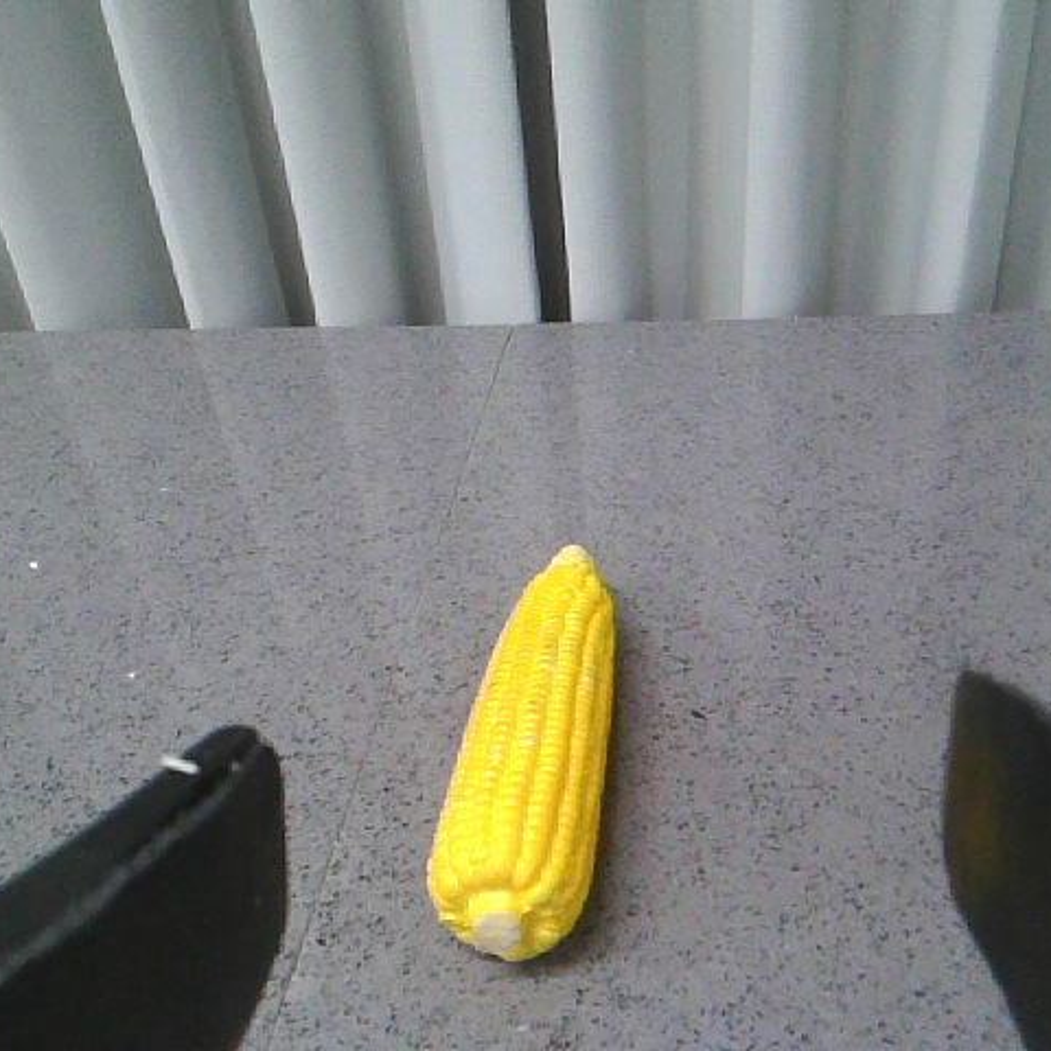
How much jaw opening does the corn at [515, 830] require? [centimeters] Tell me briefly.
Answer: 4.6 cm or so.
